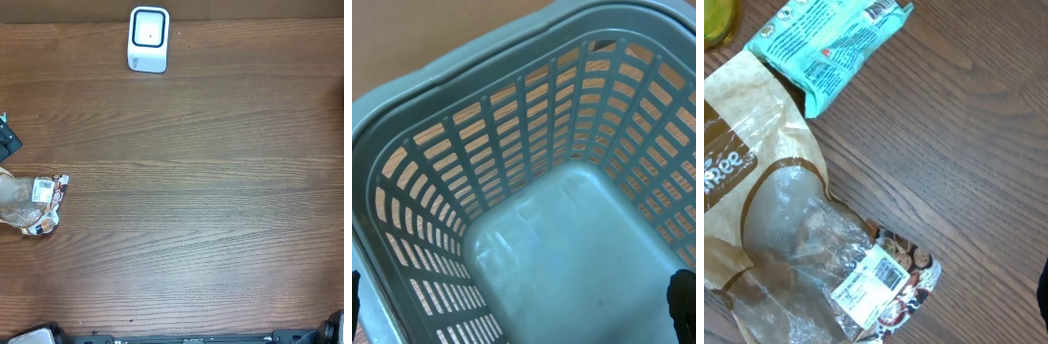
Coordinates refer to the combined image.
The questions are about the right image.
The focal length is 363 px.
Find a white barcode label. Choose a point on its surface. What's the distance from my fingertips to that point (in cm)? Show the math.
Where the fingertips would meet: pixel (855, 272), depth ~ 9.5 cm
White barcode label: pixel (874, 276), depth ~ 25.4 cm
Forward = object depth - fingertip depth = 25.4 - 9.5 = 15.9 cm
Right of the fingertips ~ 1.2 cm
Down from the fingertips ~ 5.9 cm
Total distance = sqrt(forward**2 + right**2 + down**2) = sqrt(15.9**2 + 1.2**2 + 5.9**2) = 17.0 cm
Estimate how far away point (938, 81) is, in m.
0.308
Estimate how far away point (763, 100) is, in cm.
24.1
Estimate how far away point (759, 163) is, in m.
0.239
